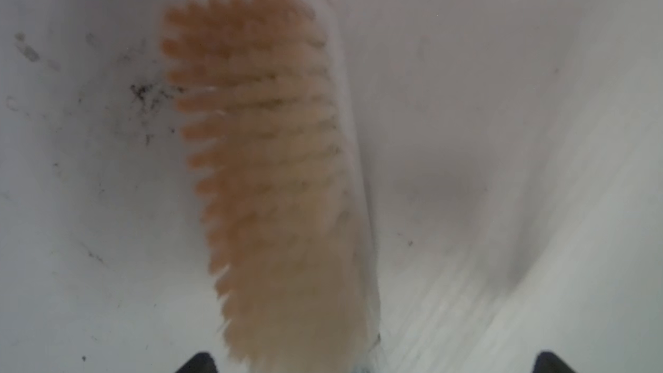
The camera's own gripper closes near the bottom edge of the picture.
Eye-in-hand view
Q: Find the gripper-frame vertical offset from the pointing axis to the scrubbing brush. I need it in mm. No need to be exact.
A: Up by 76 mm.
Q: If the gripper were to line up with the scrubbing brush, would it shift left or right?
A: Left.
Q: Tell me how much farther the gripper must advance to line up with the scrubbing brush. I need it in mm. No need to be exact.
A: 6 mm.
